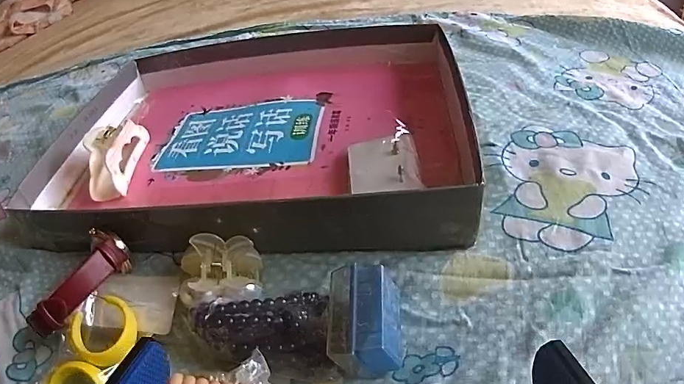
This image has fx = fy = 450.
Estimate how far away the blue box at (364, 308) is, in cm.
19.5
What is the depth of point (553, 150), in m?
0.272
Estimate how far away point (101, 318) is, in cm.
20.1
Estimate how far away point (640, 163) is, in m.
0.256
